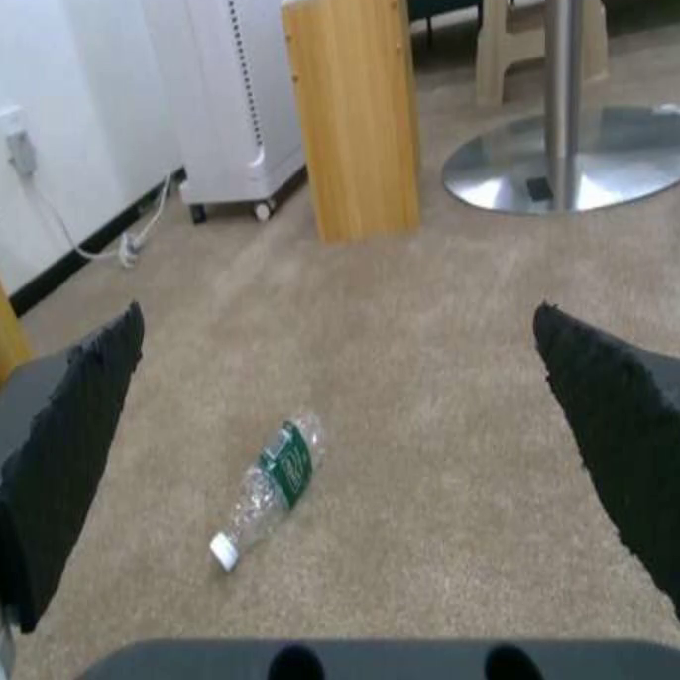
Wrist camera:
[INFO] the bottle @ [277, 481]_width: 0.067 meters.
